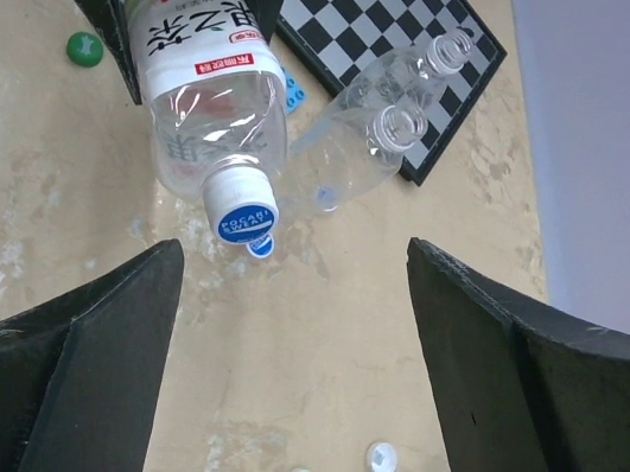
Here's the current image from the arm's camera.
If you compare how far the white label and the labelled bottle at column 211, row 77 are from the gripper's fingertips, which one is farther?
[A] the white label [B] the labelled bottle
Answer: [A]
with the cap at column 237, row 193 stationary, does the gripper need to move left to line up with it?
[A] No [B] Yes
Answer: [B]
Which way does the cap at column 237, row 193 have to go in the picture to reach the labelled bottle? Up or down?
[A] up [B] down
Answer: [A]
